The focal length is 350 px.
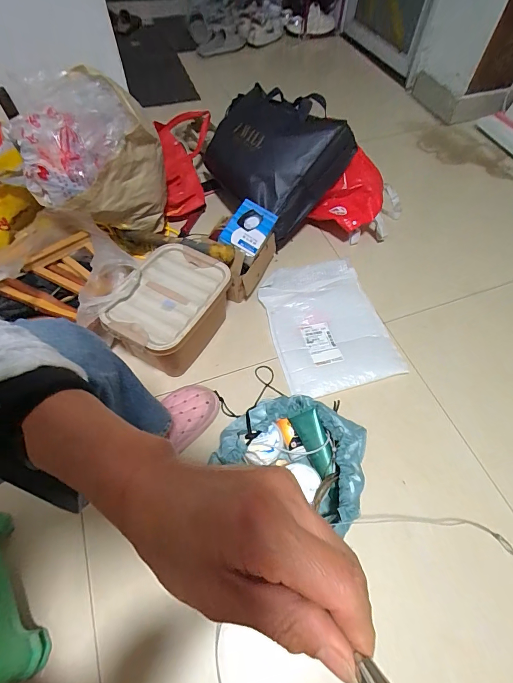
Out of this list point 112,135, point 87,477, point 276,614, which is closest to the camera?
point 276,614

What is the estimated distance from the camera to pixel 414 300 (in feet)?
3.225

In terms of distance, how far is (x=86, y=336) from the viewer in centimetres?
34.1

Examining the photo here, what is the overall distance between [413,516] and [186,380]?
551 millimetres

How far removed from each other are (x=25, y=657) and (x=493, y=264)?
4.528ft

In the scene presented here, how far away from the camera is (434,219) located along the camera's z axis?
1.153 meters

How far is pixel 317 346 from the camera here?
0.885m

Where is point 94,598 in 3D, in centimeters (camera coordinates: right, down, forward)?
(-28.4, 45.0, 61.8)

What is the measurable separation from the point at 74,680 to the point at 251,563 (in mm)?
692

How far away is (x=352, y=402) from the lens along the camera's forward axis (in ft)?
2.686

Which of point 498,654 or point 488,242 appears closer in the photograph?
point 498,654

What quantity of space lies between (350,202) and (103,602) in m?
1.101

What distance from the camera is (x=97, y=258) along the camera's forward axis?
0.793 m

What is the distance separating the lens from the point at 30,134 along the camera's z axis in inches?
27.78

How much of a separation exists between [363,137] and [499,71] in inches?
22.56

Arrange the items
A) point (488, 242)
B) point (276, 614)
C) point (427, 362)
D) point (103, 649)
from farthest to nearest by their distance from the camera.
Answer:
point (488, 242) → point (427, 362) → point (103, 649) → point (276, 614)

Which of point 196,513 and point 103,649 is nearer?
point 196,513

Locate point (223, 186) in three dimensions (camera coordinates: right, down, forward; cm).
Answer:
(-10.9, -51.1, 116.3)

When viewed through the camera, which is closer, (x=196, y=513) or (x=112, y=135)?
(x=196, y=513)

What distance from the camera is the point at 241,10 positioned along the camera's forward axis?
5.839 ft

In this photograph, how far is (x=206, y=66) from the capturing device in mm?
1789

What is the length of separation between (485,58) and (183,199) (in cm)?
124.0

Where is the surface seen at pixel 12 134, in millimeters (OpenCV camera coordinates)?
(-499, -423, 722)
